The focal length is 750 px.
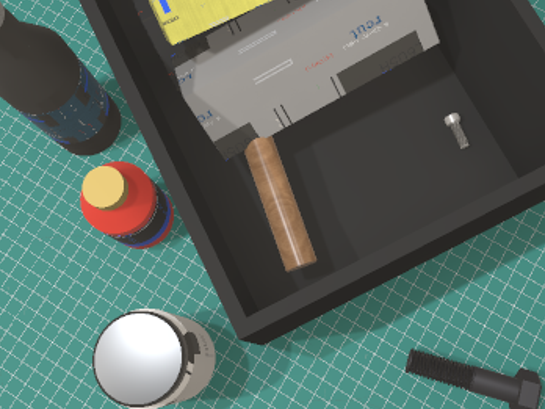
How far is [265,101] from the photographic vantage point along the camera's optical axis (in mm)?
561

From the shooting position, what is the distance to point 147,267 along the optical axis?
63.3 cm

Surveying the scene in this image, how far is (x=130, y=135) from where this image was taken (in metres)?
0.657

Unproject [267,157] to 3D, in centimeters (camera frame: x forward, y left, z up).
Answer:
(57.6, 0.4, 3.6)

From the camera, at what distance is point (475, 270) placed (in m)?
0.614

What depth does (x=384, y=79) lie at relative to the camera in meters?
0.649

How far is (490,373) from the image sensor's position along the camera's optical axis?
1.890ft

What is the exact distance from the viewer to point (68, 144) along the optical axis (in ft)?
2.043

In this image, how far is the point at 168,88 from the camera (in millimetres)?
661

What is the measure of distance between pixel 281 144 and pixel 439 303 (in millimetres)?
185

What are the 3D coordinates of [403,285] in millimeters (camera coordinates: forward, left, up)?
(615, -106, -66)

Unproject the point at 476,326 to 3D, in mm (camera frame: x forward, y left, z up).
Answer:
(605, -163, -97)

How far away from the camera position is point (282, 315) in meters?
0.449

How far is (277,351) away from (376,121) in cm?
20.9
